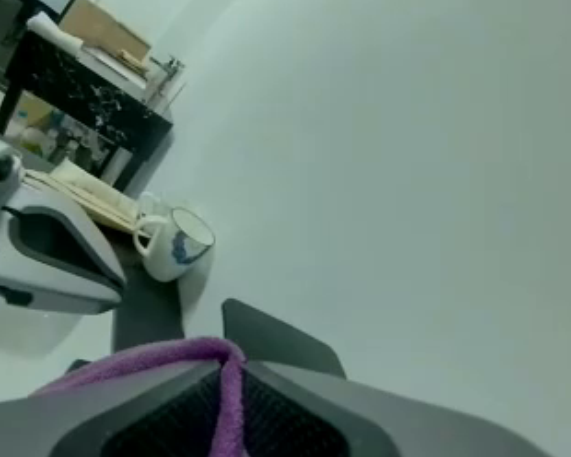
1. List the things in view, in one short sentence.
A white mug, a purple cloth in a gripper, a black shelf, a cardboard box and part of a white machine are on or around a white surface.
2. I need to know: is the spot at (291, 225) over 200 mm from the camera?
Yep
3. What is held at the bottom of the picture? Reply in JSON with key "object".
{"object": "purple cloth"}
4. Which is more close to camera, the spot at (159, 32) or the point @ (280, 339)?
The point @ (280, 339) is closer to the camera.
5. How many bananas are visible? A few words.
None are visible.
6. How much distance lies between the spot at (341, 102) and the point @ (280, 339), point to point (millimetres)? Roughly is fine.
About 314 mm.
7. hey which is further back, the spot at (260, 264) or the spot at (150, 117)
Farther: the spot at (150, 117)
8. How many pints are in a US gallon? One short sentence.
There are eight pints in a US gallon.
